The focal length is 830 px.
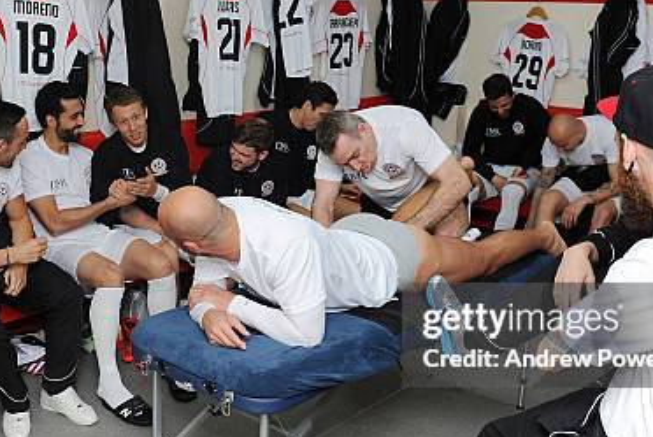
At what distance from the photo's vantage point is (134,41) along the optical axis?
156 inches

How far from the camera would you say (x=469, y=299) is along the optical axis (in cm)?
287

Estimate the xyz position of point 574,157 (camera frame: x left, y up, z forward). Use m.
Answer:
(-1.31, 0.32, 4.44)

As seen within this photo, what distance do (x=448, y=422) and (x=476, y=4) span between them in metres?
3.33

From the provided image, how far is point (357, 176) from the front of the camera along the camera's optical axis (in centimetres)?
336

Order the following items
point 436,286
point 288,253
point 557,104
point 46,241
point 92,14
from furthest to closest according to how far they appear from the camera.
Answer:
point 557,104, point 92,14, point 46,241, point 436,286, point 288,253

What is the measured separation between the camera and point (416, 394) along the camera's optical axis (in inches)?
132

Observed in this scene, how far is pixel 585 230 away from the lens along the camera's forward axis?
13.5 ft

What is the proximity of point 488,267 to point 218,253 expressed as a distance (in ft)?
3.80

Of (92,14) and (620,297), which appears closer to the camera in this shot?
(620,297)

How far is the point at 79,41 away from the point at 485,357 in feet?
7.36

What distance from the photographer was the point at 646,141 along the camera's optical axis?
5.24 ft

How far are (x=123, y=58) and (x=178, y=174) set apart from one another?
65cm

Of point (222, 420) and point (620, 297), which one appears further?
point (222, 420)

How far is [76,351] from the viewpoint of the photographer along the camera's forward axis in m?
3.07

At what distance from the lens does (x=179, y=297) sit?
3963 millimetres

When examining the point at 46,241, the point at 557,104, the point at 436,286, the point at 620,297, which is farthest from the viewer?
the point at 557,104

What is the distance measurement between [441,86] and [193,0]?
82.5 inches

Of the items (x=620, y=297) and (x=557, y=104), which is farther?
(x=557, y=104)

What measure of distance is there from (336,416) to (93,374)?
41.0 inches

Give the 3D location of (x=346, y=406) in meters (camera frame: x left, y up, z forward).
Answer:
(-0.08, -0.73, 3.24)

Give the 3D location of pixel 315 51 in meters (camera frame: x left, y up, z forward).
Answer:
(0.07, 1.02, 5.09)

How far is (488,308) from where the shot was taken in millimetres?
2879
